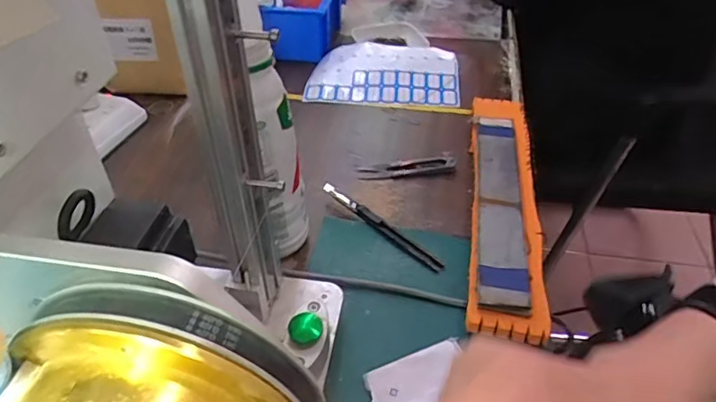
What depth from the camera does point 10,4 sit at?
0.246 m

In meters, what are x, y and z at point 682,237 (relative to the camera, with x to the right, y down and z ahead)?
(0.782, 0.088, 1.290)

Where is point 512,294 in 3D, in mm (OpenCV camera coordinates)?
(119, 72, 410)

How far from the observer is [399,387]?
37.9cm

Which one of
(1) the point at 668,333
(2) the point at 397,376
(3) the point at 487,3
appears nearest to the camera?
(1) the point at 668,333

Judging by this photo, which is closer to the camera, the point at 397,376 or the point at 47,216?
the point at 47,216

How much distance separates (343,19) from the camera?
0.845 metres

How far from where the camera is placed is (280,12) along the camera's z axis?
707 mm

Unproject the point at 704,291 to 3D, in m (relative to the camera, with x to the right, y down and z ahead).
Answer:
(0.212, 0.056, 0.327)

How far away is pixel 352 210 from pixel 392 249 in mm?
61

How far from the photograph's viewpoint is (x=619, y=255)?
4.382ft

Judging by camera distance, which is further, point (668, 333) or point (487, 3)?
point (487, 3)

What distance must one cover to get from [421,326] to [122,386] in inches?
11.12

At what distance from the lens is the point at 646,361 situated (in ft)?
0.929

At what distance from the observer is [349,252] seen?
482 mm

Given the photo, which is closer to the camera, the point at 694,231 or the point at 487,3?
the point at 487,3

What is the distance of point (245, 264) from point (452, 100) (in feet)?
1.320

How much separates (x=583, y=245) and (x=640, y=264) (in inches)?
6.15

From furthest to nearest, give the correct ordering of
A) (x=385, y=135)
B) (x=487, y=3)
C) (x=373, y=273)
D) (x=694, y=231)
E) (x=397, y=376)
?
1. (x=694, y=231)
2. (x=487, y=3)
3. (x=385, y=135)
4. (x=373, y=273)
5. (x=397, y=376)

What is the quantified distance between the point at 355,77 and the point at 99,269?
545 mm

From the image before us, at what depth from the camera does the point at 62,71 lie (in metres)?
0.285

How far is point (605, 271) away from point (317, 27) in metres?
1.026

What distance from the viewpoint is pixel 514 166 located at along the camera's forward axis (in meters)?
0.532
